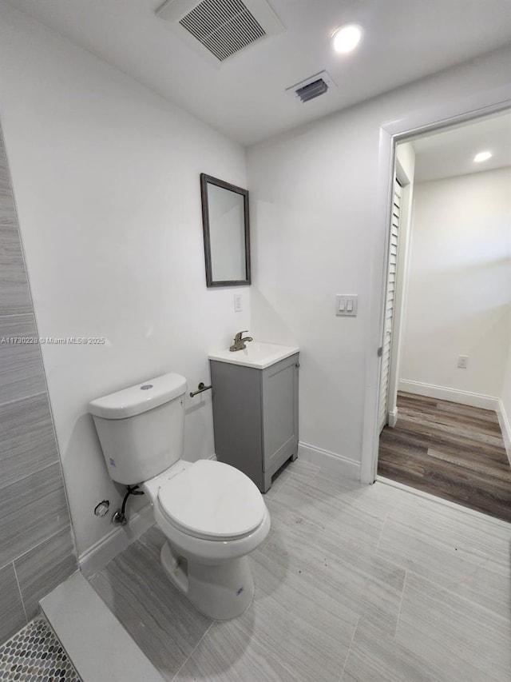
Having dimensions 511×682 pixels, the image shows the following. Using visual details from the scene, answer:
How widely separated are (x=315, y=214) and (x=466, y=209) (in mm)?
1947

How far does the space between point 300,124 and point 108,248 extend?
1.33 metres

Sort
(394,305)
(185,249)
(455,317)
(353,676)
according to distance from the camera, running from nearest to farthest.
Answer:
(353,676), (185,249), (394,305), (455,317)

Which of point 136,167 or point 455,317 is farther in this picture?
point 455,317

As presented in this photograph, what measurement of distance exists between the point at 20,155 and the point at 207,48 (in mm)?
804

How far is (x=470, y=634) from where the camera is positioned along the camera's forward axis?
102 cm

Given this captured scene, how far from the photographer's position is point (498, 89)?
1.16 m

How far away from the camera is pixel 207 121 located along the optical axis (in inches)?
62.9

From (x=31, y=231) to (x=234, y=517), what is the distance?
4.10 feet

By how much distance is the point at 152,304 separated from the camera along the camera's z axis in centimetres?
142

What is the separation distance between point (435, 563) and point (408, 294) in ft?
8.14

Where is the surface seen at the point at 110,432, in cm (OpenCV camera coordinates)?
(-61, 38, 116)

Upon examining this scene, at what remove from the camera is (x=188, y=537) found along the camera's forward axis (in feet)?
3.16

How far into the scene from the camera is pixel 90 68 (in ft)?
3.63

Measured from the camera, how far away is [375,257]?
1.52 m

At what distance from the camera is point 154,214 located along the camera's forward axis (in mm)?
1386

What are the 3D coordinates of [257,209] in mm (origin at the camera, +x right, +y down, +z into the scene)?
(14, -904, 1908)

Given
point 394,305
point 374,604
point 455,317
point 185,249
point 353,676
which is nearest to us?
point 353,676

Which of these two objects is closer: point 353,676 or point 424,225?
point 353,676

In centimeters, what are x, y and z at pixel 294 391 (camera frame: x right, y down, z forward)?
(26, 34, 189)

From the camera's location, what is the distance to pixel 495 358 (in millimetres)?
2674

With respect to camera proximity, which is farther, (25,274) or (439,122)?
(439,122)

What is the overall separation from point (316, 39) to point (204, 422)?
1.93m
